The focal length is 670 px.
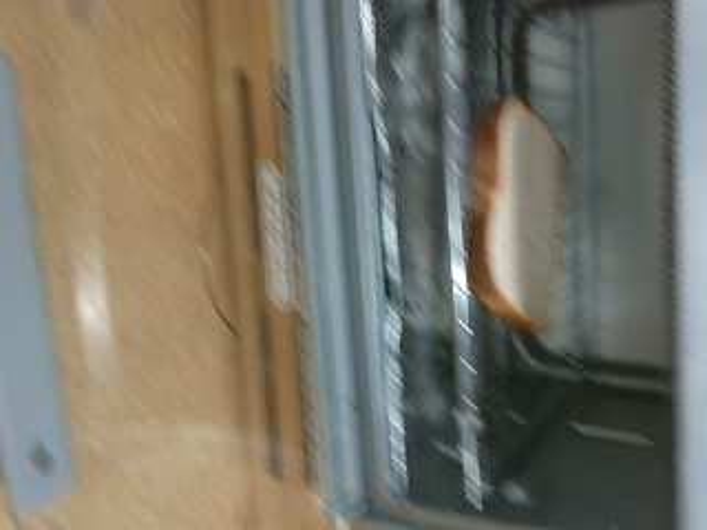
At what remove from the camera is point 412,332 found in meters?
0.421

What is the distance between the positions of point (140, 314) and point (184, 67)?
125 millimetres

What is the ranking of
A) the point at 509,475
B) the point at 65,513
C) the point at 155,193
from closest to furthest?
1. the point at 65,513
2. the point at 155,193
3. the point at 509,475

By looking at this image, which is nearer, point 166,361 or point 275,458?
point 166,361

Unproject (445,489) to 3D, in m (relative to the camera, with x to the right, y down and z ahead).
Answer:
(0.042, 0.118, 0.354)

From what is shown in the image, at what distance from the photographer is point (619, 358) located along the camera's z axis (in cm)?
50.9

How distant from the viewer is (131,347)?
0.320 meters

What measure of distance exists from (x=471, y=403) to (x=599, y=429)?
138 millimetres

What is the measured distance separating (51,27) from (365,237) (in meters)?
0.164

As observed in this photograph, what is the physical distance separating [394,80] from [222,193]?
11.6cm

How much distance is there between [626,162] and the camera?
48.4cm

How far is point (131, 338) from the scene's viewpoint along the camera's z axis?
1.050ft

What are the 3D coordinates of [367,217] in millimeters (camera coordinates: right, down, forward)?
(2, -22, 334)

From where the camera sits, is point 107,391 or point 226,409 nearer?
point 107,391

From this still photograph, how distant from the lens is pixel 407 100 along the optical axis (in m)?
0.399

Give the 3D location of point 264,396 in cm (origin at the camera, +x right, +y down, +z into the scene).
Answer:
(-5.6, 7.5, 37.8)

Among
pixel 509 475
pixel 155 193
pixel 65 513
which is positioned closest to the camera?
pixel 65 513

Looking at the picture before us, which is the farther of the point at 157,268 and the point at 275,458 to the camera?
the point at 275,458

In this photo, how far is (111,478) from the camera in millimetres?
312

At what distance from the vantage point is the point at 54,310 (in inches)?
11.26

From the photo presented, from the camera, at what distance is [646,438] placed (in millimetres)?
404

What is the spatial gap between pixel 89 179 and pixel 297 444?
0.574 ft

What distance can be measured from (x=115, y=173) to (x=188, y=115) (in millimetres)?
54
